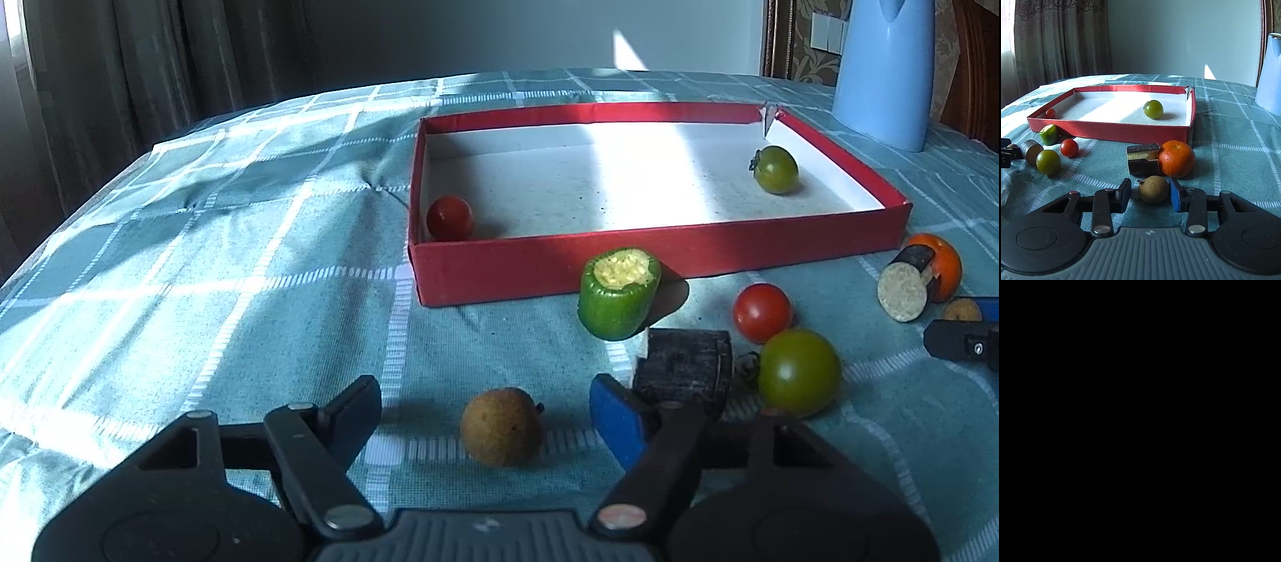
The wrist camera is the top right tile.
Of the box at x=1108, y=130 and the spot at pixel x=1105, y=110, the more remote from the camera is the spot at pixel x=1105, y=110.
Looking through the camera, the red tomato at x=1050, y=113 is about 0.321 m away.
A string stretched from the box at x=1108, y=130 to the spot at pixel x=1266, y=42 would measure 0.995 m.
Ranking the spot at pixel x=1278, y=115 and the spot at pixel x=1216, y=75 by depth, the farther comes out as the spot at pixel x=1216, y=75.
